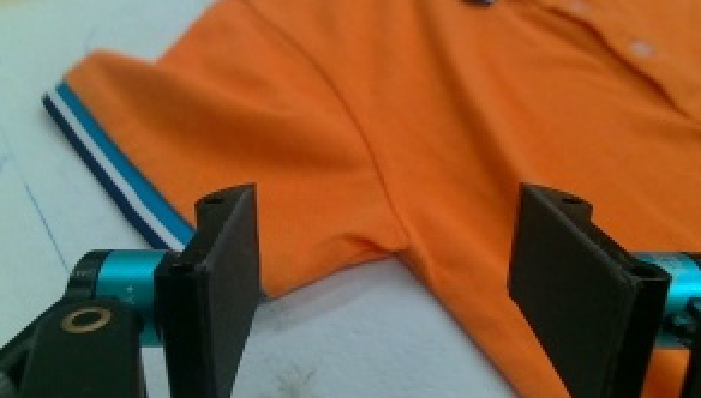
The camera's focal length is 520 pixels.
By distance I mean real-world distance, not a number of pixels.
Query: how far point 255,154 from point 392,315
Round it. Say it as you would aloud.
Result: Nine centimetres
Query: the depth at point 186,145? Round it. Say it as you would aloud.
Result: Twenty-two centimetres
Query: Verify: point 392,315 has smaller depth from the camera than point 680,245. (yes/no)
Result: Yes
Query: Depth reading at point 685,49? Round it. Say it as you would aloud.
Result: Thirty-two centimetres
Query: Estimate depth: point 169,41. Round it. Say it as you would aloud.
Result: Twenty-seven centimetres
Query: 40 centimetres — is point 255,154 closer than that to the camera? (yes/no)
Result: Yes
Query: how far away is point 654,53 from the camera in this shot
Round it. Say it as you would aloud.
Result: Thirty centimetres
Query: Using depth, how far is point 680,245 from point 169,41? Round it. Say it as you would aloud.
Result: Twenty-six centimetres
